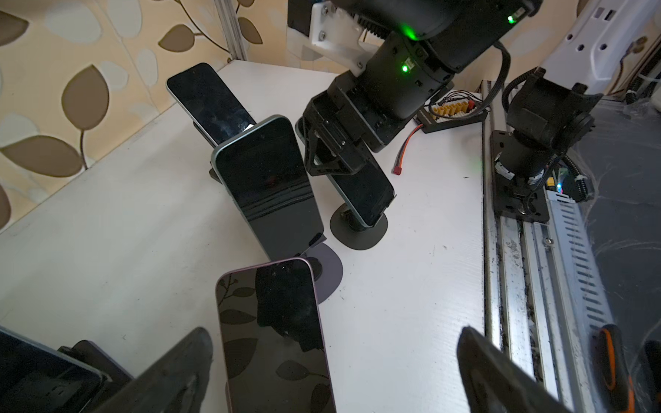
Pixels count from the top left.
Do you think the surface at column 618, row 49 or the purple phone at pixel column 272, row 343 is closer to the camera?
The purple phone at pixel column 272, row 343.
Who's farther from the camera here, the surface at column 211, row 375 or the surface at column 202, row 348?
The surface at column 211, row 375.
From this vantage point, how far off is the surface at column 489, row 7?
0.144 m.
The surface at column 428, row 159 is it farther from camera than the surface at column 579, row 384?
Yes.
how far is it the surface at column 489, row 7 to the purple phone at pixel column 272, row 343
0.247 m.
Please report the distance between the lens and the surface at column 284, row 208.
0.244 m.
